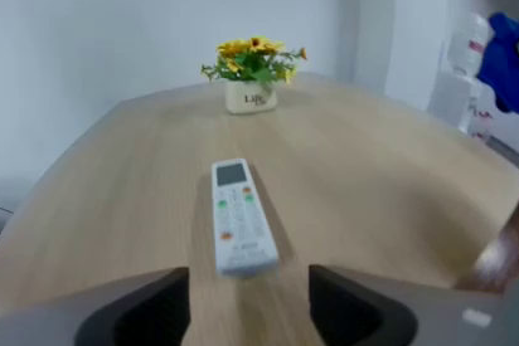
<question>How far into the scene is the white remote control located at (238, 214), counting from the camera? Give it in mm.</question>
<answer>179 mm from the camera.</answer>
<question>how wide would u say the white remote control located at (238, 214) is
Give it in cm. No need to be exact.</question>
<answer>Maybe 5 cm.</answer>
